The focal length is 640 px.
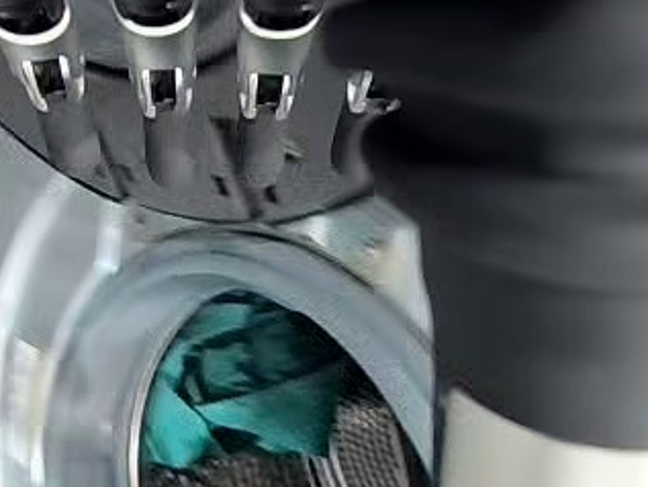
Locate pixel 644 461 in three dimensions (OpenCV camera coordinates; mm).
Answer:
(34, 24, 74)

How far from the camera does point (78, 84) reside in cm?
17.0

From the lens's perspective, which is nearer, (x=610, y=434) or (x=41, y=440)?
(x=610, y=434)

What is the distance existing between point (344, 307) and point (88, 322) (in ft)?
0.696

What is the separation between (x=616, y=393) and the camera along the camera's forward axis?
0.228 feet

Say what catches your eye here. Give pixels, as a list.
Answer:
- teal cloth (240,385)

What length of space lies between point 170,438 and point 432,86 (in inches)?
17.99

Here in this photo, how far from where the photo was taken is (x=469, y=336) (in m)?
0.075

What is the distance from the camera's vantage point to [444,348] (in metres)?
0.081

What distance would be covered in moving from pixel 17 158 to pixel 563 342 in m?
0.442

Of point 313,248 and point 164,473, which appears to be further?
point 164,473

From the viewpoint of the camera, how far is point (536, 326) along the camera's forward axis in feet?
0.226

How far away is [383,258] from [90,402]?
0.894 ft

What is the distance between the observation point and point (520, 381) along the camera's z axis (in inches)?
2.88

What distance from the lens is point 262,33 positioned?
0.133 metres

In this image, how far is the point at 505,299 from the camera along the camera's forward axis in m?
0.069

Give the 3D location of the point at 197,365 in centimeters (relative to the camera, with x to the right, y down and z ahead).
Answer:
(-9.2, 8.9, 45.3)

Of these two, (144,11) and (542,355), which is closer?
(542,355)
